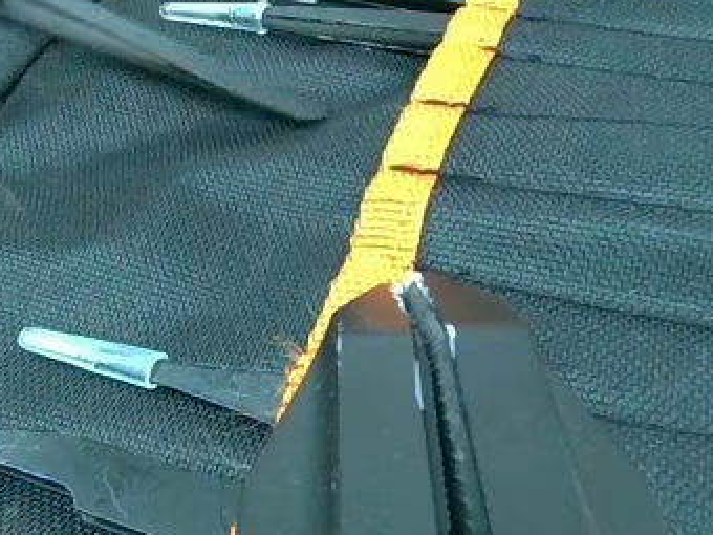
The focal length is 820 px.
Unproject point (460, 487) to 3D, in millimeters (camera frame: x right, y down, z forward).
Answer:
(8, 17, 64)

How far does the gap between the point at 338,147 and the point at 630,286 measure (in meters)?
0.049

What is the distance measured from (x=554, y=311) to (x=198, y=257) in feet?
0.167

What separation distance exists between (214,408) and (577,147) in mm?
61

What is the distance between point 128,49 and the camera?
0.155 metres

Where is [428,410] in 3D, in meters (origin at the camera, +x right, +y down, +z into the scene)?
(0.006, 0.012, 0.070)

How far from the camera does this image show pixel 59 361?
0.112 metres

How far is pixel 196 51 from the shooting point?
152 mm

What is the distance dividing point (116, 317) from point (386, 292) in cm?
4.0

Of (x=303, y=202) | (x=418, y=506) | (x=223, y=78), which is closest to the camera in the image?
(x=418, y=506)

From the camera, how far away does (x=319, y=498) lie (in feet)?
0.205

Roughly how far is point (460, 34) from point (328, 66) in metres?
0.023

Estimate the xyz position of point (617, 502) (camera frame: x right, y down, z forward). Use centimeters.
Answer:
(2.1, 1.8, 6.6)

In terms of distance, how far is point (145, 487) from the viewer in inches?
3.83

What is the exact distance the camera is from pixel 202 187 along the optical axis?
0.424ft

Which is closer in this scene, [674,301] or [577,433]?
[577,433]

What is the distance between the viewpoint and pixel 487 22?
5.58 inches

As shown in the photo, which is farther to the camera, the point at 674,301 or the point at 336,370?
the point at 674,301

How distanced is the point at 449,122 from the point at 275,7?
1.92 inches

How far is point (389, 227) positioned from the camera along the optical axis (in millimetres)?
117

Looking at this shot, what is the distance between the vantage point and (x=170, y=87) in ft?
0.491

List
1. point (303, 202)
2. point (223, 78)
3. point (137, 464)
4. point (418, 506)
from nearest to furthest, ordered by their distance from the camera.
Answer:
point (418, 506) < point (137, 464) < point (303, 202) < point (223, 78)

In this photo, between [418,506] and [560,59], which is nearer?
[418,506]
